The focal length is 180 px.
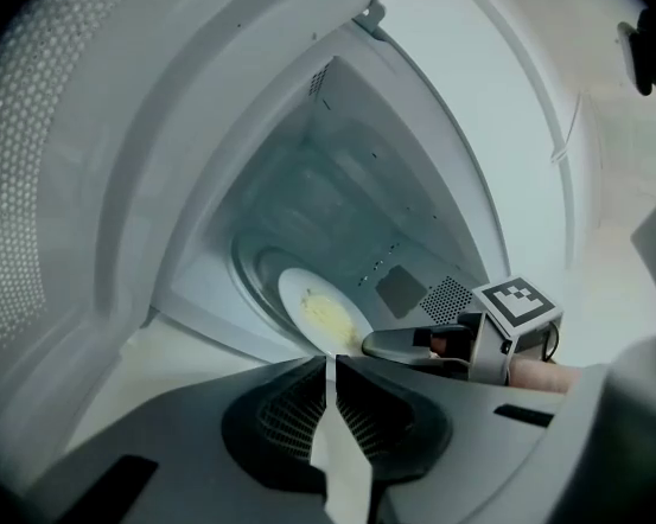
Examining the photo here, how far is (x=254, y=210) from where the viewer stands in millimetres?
322

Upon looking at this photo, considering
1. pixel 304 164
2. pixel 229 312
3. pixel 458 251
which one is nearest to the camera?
pixel 229 312

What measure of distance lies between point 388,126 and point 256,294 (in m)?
0.177

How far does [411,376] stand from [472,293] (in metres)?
0.203

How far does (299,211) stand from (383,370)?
1.065 feet

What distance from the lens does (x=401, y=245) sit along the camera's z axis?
373 millimetres

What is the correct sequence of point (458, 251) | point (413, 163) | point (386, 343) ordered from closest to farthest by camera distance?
point (413, 163)
point (386, 343)
point (458, 251)

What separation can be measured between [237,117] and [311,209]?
29.1 centimetres

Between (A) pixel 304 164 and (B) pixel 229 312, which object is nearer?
(B) pixel 229 312

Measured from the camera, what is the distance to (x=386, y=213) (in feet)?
1.170

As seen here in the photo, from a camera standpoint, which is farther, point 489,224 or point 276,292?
point 276,292

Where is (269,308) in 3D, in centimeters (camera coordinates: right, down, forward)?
(-5.6, 4.5, 16.6)

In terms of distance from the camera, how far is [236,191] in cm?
24.3

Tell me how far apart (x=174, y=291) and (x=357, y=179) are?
312 millimetres

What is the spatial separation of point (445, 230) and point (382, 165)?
0.119 meters

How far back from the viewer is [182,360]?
113 mm

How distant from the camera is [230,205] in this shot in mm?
238

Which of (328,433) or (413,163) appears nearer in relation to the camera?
(413,163)

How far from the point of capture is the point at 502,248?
0.138m

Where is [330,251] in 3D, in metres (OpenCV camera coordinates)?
(0.005, -0.022, 0.397)

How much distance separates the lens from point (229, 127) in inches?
2.64

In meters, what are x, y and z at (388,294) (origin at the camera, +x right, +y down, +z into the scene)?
(0.115, 0.062, 0.326)

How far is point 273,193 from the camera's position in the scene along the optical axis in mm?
326
